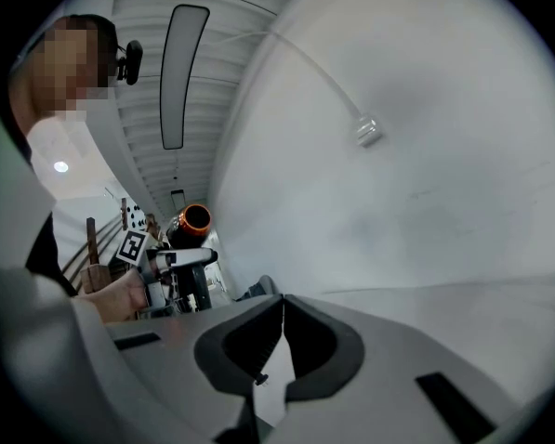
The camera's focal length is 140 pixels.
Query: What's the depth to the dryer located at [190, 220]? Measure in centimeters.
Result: roughly 24.6 centimeters
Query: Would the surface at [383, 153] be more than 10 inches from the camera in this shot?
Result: yes
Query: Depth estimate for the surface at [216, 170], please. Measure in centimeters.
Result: roughly 192.8 centimeters
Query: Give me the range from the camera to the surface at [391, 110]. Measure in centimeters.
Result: roughly 28.9 centimeters
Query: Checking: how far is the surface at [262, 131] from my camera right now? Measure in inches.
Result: roughly 33.2 inches
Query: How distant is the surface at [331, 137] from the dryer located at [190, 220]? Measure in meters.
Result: roughly 0.566 meters
